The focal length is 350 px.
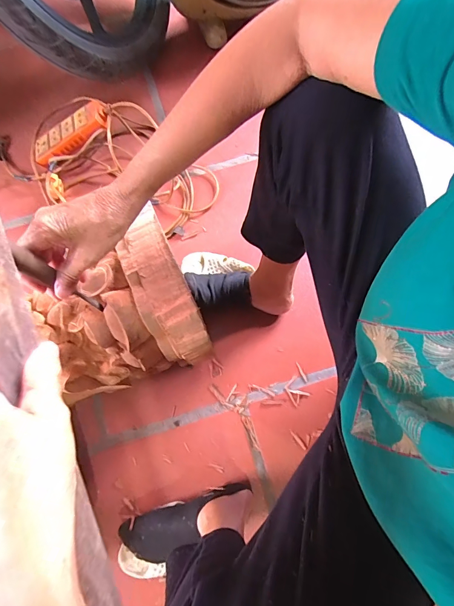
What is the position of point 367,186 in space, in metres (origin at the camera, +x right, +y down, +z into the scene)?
(0.134, -0.111, 0.331)

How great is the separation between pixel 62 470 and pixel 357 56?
32.7 cm

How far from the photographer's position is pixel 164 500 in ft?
2.013

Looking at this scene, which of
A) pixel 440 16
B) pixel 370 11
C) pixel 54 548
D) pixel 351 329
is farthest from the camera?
pixel 351 329

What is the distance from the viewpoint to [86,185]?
0.792m

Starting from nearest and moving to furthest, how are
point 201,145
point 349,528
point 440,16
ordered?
point 440,16 < point 201,145 < point 349,528

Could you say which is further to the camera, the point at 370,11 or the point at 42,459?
the point at 370,11

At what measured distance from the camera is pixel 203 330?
1.388 feet

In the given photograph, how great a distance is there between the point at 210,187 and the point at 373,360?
575 mm

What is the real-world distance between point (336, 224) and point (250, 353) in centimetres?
38.1

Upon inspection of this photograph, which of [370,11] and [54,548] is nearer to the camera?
[54,548]

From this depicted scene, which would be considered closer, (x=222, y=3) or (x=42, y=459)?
(x=42, y=459)

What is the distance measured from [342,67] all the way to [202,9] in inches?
30.35

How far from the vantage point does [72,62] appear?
2.223ft

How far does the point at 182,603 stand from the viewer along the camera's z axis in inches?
11.53

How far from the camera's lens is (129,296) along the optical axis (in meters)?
0.427

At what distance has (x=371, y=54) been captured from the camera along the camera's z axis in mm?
240

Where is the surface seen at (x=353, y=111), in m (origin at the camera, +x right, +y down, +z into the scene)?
(0.105, -0.158, 0.287)

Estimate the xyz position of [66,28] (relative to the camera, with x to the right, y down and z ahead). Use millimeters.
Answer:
(-299, -510, 644)

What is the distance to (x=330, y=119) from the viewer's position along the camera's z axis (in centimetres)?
29.6

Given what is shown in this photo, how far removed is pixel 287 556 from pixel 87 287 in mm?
352

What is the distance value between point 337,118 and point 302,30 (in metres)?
0.070

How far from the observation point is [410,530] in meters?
0.238
